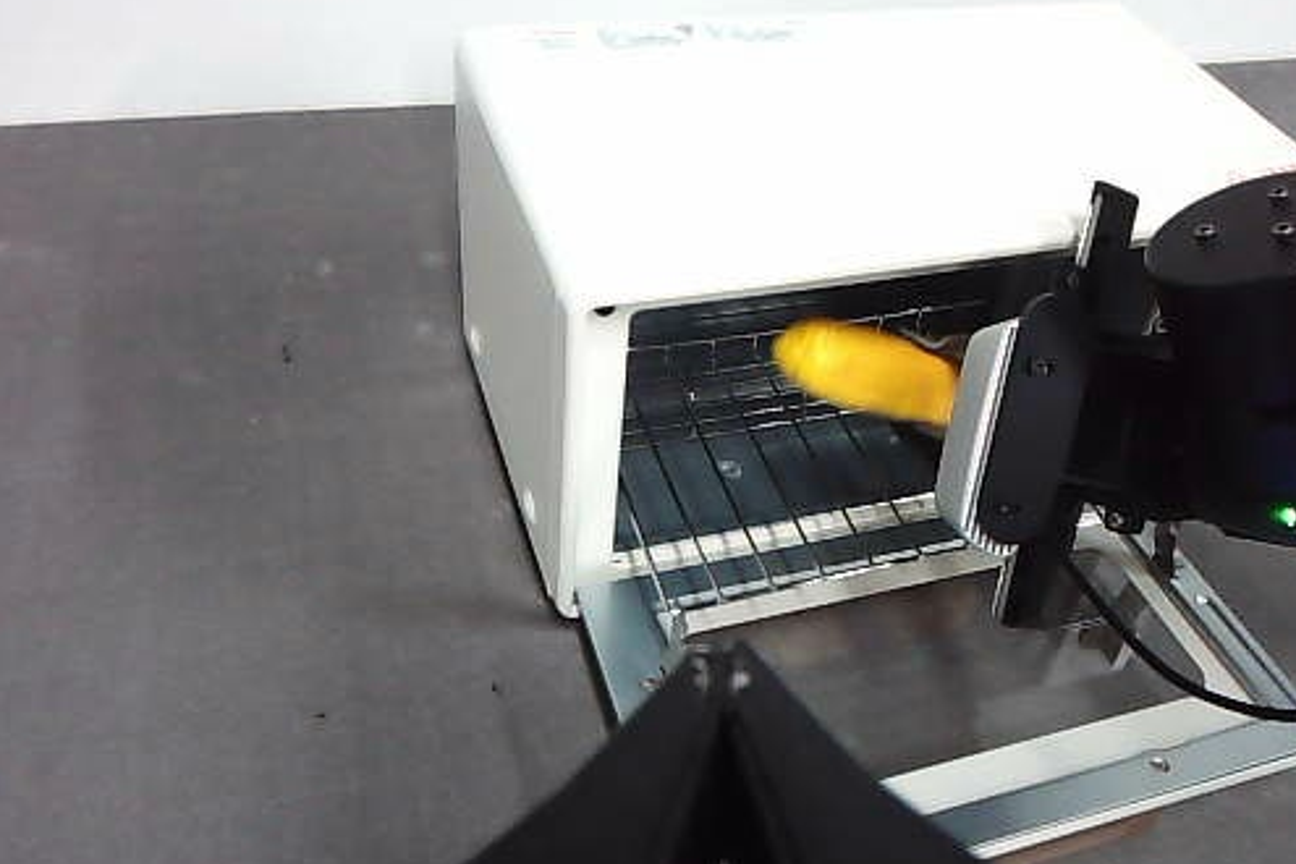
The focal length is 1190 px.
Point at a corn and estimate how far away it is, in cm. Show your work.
Pixel: (865, 367)
Endpoints: (853, 409), (879, 327)
Apparent size = sqrt((879 - 853)^2 + (409 - 327)^2) = 86 px
True size: about 3.3 cm
Distance from the camera = focal length * true size / apparent size = 1190 * 3.3 / 86 = 45.7 cm
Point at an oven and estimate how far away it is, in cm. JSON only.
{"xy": [729, 155], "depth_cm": 47.8}
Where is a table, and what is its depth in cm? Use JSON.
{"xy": [179, 469], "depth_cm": 59.0}
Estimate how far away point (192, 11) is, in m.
0.779
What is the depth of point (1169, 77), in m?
0.574
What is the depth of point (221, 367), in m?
0.646
